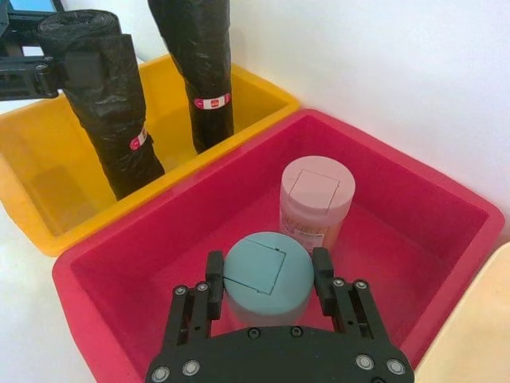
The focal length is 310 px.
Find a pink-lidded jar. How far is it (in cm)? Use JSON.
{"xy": [317, 183], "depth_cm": 20.8}
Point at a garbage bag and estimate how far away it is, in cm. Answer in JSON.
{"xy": [94, 57], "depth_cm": 18.6}
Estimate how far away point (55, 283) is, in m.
0.174
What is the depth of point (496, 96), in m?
0.188
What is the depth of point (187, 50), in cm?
24.1
